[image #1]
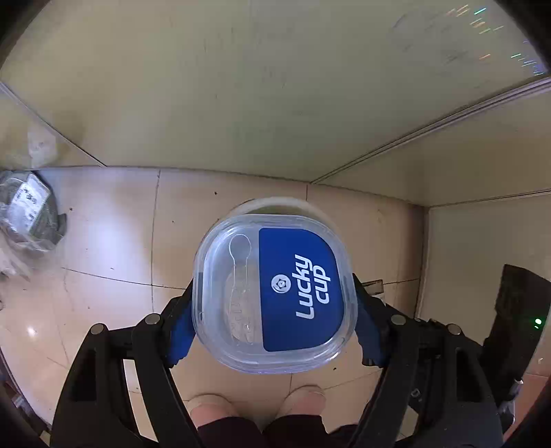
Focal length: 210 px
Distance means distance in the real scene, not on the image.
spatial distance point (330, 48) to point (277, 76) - 2.0 inches.
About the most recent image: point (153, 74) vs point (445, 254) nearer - Point (153, 74).
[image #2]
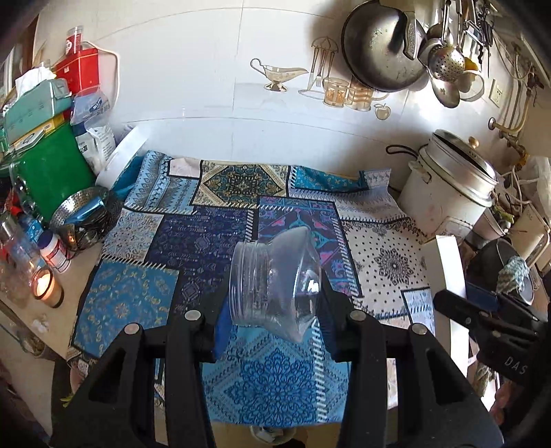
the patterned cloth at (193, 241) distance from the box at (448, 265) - 16.0 inches.
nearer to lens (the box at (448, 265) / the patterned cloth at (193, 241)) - The box.
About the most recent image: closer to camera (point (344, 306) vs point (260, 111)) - Point (344, 306).
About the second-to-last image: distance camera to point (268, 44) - 3.9 inches.
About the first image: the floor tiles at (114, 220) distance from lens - 11.2 inches.
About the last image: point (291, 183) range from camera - 22.5 inches.
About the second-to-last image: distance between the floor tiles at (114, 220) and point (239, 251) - 12.9 inches.
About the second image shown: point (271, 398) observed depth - 8.6 inches.
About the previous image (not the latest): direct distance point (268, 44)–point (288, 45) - 0.5 inches.
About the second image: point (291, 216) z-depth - 19.1 inches.
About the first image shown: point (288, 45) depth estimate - 3.9 inches.
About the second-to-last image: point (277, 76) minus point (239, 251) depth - 1.9 inches.
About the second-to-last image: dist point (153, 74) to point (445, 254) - 23.0 inches.
